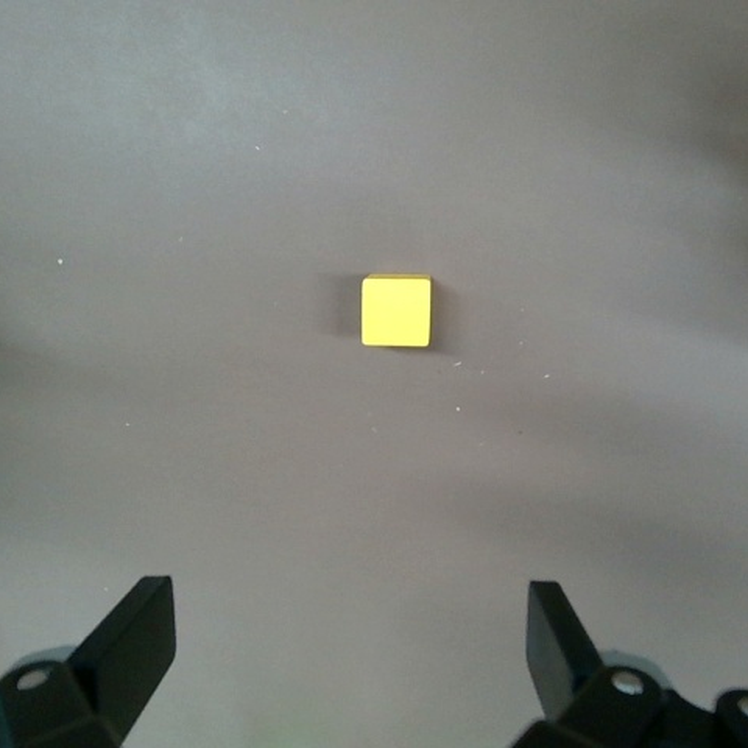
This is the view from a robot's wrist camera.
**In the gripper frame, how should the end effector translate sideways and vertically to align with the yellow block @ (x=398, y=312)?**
Right 15 millimetres, then up 74 millimetres

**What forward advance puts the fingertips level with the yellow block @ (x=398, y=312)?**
295 millimetres

